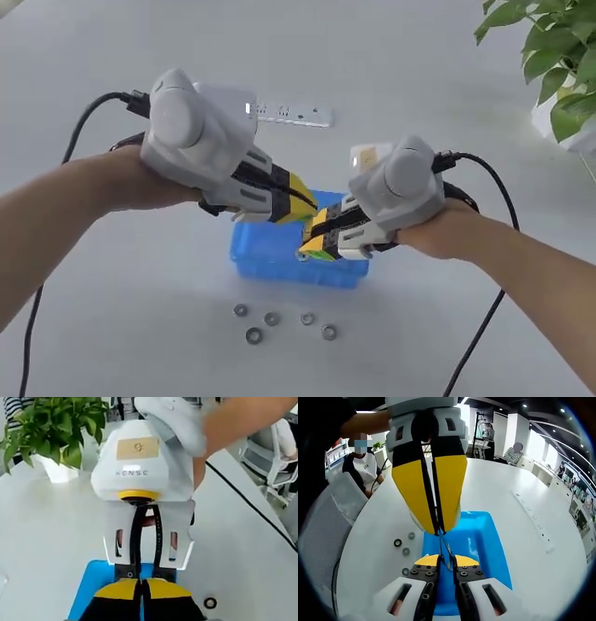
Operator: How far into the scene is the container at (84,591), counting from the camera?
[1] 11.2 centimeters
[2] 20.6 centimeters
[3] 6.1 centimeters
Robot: 2
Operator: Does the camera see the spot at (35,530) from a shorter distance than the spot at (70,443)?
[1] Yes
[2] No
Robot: 1
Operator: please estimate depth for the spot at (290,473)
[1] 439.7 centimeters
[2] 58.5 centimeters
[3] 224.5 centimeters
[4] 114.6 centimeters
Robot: 4
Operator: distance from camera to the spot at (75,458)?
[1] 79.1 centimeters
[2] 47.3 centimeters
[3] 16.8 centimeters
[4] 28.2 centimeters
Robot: 2
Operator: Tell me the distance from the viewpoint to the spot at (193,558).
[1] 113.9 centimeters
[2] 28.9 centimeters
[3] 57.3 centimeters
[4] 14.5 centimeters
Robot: 2
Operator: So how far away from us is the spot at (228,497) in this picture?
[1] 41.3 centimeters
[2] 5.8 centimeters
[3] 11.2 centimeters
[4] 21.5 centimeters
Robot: 1
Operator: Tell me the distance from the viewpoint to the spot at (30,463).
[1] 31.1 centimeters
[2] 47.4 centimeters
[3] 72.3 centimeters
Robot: 2
